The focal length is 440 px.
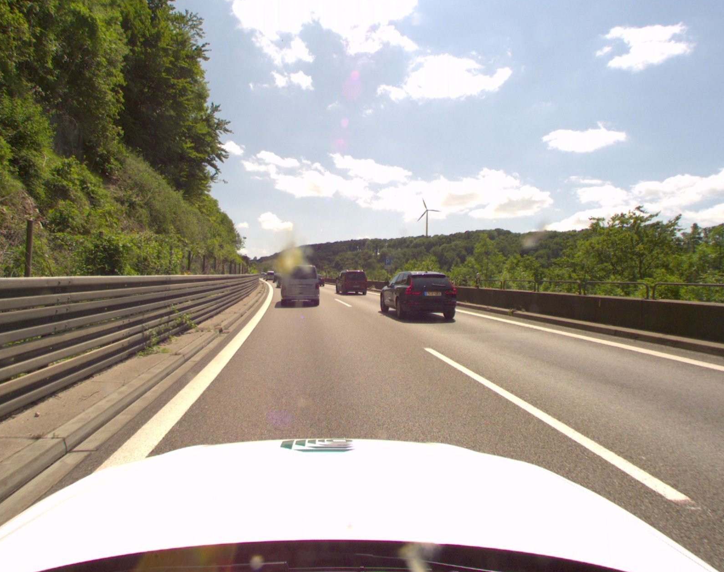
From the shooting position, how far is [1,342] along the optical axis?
12.3ft

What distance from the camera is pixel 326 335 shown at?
36.0 feet

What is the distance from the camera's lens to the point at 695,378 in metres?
6.98

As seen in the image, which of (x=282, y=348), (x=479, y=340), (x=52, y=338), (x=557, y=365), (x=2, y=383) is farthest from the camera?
(x=479, y=340)

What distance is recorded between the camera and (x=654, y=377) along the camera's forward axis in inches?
272

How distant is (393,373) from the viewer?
6.90 metres

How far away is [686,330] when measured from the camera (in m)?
10.2

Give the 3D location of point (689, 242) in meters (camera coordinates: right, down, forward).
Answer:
(16.21, -2.20, 24.33)

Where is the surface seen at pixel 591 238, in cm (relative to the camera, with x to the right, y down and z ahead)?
(1428, -299, 2998)

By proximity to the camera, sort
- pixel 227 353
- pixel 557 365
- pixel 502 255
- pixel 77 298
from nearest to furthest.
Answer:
pixel 77 298, pixel 557 365, pixel 227 353, pixel 502 255

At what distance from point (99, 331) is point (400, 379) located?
436 centimetres

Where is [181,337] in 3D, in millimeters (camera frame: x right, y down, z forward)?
(-4095, 1131, 9525)

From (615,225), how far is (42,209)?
29.4m

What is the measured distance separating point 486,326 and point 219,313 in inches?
347

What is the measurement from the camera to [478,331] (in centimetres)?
1210

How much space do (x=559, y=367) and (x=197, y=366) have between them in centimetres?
584

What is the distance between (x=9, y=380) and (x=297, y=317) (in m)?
11.3

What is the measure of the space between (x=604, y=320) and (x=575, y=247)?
62.4 ft

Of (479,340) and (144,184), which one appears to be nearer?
(479,340)

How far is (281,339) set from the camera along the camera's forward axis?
33.7 feet

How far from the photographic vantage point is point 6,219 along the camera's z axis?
1059cm

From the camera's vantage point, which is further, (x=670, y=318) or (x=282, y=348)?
(x=670, y=318)

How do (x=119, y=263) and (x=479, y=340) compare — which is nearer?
(x=119, y=263)
